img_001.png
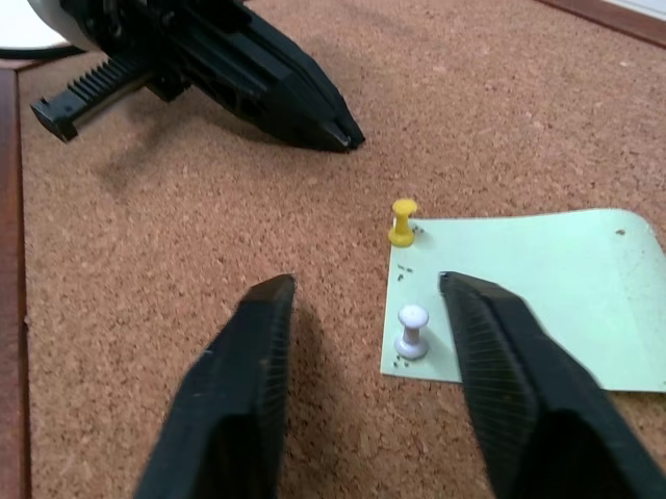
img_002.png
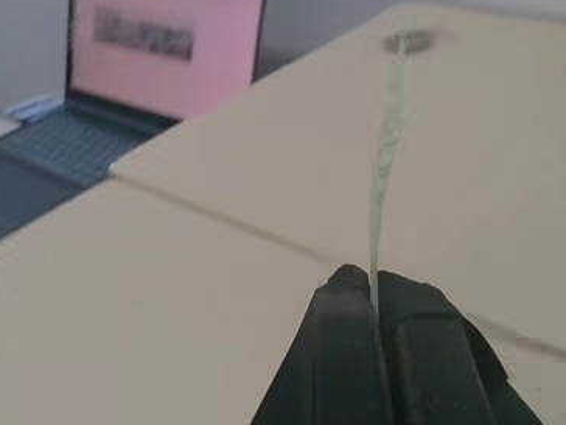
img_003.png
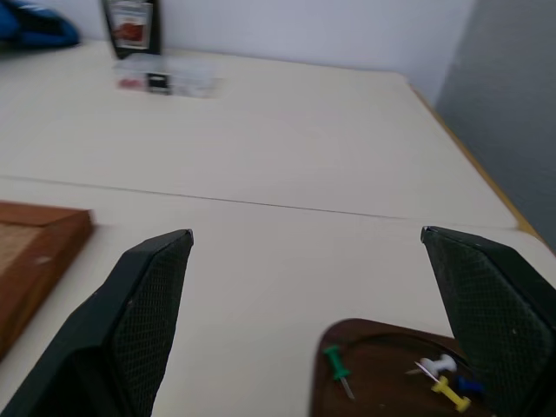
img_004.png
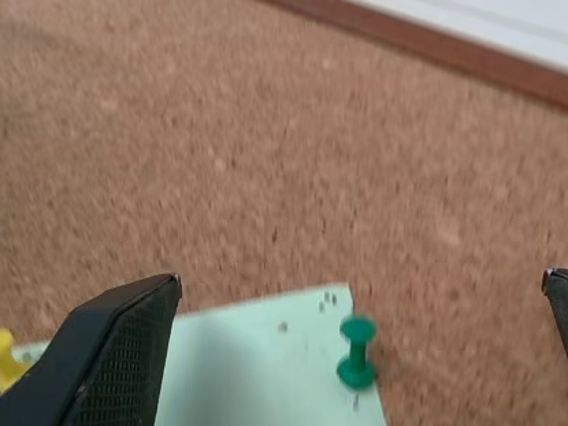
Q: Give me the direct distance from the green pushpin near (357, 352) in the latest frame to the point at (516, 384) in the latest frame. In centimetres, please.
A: roughly 3.1 centimetres
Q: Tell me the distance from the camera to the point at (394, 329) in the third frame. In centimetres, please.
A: Roughly 21.4 centimetres from the viewpoint.
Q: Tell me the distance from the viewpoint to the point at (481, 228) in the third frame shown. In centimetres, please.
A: Approximately 31.6 centimetres.
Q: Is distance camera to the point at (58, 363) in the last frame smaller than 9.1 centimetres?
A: Yes.
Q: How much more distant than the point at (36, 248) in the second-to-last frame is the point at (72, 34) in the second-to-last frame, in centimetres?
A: Depth difference is 37.7 centimetres.
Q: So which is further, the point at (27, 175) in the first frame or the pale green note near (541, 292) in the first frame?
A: The point at (27, 175) in the first frame is the more distant one.
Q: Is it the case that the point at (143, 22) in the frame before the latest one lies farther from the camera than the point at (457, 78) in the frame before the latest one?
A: No.
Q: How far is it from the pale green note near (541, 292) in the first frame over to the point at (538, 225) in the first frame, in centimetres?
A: Looks like 2.3 centimetres.
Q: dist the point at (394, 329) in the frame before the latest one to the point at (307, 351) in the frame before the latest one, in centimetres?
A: Close to 5.7 centimetres.
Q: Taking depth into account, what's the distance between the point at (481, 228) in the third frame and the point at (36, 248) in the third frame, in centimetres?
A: The distance is about 36.0 centimetres.
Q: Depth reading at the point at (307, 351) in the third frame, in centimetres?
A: The depth is 20.4 centimetres.
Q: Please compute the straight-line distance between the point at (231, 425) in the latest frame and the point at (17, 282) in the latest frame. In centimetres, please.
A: The distance is about 6.7 centimetres.
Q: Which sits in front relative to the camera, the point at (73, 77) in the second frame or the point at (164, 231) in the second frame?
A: It's the point at (164, 231) in the second frame.
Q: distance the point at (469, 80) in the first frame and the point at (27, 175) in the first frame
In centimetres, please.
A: Approximately 18.4 centimetres.
